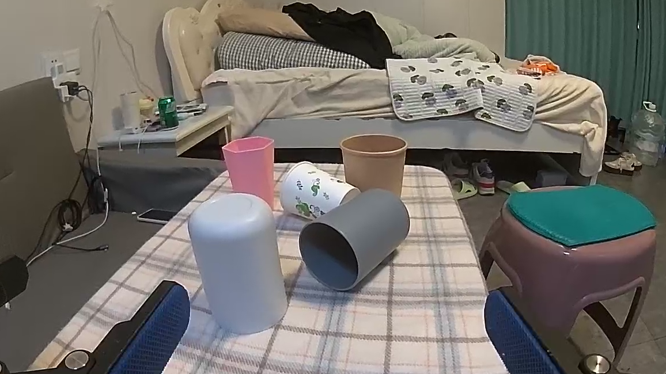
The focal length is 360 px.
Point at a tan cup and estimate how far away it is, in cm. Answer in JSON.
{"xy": [374, 162], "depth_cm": 43.3}
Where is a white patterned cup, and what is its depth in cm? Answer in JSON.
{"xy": [316, 194], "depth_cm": 41.7}
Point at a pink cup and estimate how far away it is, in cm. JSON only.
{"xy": [250, 162], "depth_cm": 44.0}
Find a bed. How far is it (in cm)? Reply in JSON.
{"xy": [320, 95], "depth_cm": 154.1}
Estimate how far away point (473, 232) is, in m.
1.347
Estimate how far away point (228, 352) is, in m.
0.251
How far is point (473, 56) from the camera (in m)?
1.678
